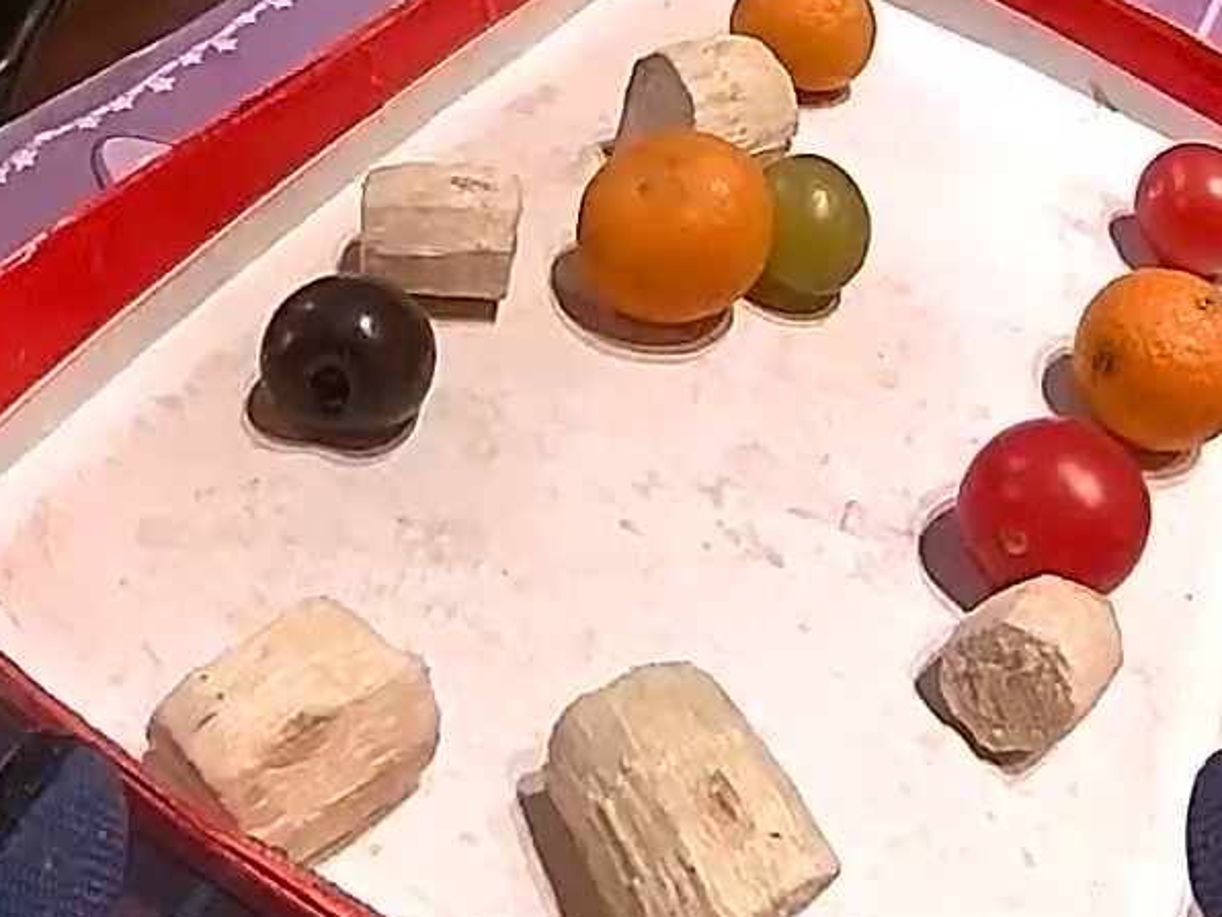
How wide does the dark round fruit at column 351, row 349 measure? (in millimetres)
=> 28 mm
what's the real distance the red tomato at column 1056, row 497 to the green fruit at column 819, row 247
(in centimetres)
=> 7.1 cm
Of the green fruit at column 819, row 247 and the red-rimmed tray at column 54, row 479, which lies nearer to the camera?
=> the red-rimmed tray
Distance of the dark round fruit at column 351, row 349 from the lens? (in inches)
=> 7.5 in
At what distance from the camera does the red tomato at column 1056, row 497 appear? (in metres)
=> 0.189 m
